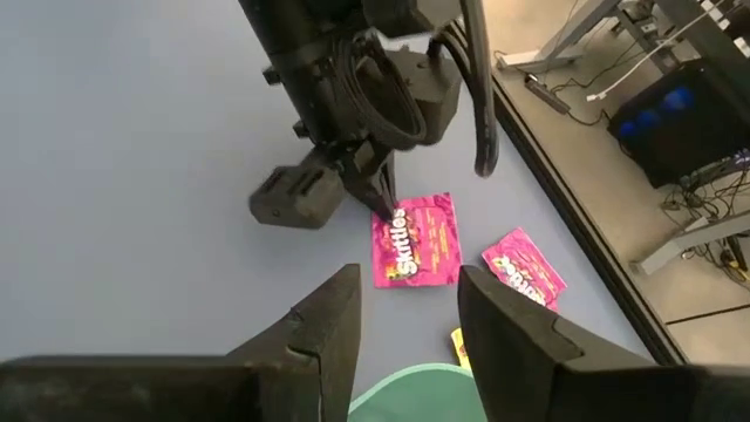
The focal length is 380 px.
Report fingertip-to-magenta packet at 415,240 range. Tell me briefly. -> roughly 20.6 centimetres
